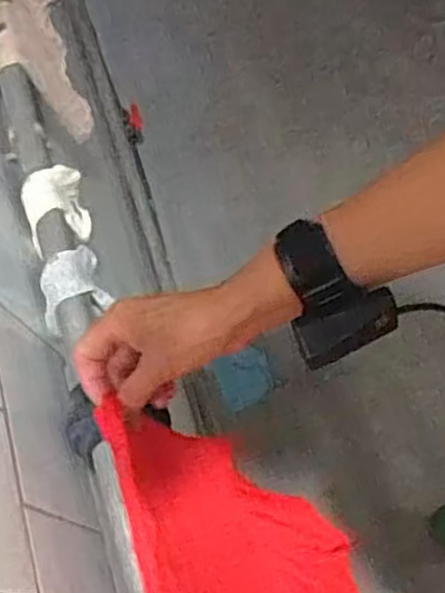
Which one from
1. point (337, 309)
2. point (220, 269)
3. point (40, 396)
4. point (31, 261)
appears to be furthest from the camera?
point (220, 269)

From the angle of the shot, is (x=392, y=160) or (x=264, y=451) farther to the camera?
(x=392, y=160)

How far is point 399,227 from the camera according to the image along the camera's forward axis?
456mm

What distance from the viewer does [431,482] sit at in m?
1.272

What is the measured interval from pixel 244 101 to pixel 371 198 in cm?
134.5

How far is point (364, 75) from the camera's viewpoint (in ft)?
5.669

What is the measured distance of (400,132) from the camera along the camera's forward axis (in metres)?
1.697

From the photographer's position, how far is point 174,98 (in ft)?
5.830

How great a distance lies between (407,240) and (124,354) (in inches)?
8.81

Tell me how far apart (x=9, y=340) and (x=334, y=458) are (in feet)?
2.674

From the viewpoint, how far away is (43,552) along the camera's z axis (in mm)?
537

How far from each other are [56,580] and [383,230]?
35.5cm

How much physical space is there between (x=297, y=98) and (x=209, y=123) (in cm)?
22.1

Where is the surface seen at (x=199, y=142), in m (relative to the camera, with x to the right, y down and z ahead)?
(-0.046, -0.366, 1.747)

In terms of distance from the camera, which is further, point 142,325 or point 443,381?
point 443,381

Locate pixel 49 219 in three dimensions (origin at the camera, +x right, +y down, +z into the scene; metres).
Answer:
(-0.178, -0.079, 0.782)

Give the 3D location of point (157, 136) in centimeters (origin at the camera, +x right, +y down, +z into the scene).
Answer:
(-14.4, -37.5, 173.6)

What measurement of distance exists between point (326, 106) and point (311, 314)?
1.349m

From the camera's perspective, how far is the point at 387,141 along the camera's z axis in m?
1.707

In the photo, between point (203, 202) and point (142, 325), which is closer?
point (142, 325)

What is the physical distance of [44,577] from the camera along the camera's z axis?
524mm

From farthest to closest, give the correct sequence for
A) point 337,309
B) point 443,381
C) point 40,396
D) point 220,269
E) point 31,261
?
point 220,269 > point 443,381 > point 31,261 > point 40,396 > point 337,309

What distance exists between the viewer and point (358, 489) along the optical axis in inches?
51.68
